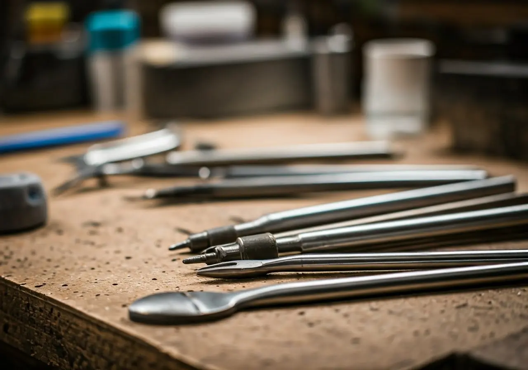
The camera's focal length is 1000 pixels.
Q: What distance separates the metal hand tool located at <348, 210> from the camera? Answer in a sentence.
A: Looking through the camera, the metal hand tool located at <348, 210> is about 456 millimetres away.
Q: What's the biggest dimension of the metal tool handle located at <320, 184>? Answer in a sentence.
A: Taking its longest dimension, the metal tool handle located at <320, 184> measures about 169 millimetres.
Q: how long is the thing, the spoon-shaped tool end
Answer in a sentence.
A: Taking its longest dimension, the spoon-shaped tool end measures about 39 millimetres.
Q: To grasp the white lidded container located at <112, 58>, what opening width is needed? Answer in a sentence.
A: The real width of the white lidded container located at <112, 58> is roughly 38 millimetres.
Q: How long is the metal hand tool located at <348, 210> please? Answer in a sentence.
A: Physically, the metal hand tool located at <348, 210> is about 160 millimetres in length.
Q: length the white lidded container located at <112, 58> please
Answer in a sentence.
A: Physically, the white lidded container located at <112, 58> is about 79 millimetres in length.
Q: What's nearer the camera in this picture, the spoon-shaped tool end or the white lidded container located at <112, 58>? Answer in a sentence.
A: In this photo, of the spoon-shaped tool end and the white lidded container located at <112, 58>, the one closer to the camera is the spoon-shaped tool end.
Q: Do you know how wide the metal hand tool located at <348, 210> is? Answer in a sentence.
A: The real width of the metal hand tool located at <348, 210> is roughly 8 millimetres.
